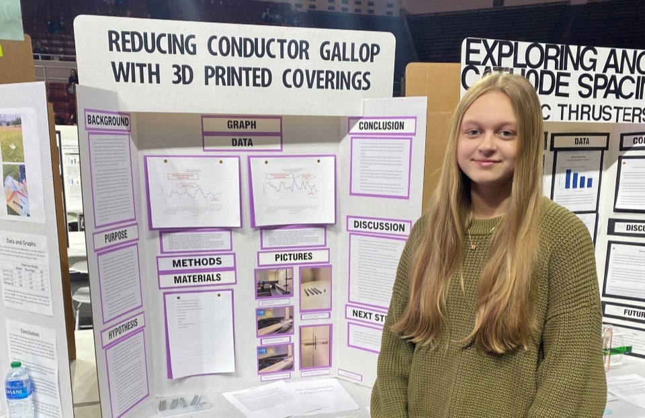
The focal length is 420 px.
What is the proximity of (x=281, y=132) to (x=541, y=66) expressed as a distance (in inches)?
34.2

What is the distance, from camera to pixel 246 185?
1.43 meters

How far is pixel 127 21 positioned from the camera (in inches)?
47.5

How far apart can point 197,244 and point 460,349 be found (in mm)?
894

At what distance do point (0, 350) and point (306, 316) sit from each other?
0.94m

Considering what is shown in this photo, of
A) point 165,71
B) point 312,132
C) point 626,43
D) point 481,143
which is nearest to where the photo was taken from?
point 481,143

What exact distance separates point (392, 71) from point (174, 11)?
15.9 feet

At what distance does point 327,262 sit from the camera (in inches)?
60.2

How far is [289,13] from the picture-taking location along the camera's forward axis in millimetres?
5461

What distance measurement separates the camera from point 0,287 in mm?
1211

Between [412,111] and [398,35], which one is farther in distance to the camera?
[398,35]

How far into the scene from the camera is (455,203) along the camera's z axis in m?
0.98

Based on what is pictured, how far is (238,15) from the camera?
5.49 m

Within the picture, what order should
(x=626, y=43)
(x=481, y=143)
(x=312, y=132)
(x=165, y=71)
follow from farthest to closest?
(x=626, y=43) > (x=312, y=132) > (x=165, y=71) > (x=481, y=143)

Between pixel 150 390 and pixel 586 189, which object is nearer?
pixel 150 390

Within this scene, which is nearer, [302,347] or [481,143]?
[481,143]

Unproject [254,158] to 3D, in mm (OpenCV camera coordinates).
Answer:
(-227, -168, 1416)

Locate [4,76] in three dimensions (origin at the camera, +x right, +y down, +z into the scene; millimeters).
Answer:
(-993, -412, 1315)

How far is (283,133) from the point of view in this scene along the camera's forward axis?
143 centimetres

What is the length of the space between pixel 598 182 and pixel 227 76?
1.47 meters

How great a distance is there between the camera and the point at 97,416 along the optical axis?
4.55 feet

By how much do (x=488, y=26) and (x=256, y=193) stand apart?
511 centimetres

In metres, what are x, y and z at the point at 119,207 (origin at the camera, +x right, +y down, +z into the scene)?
(-0.60, 0.00, 1.25)
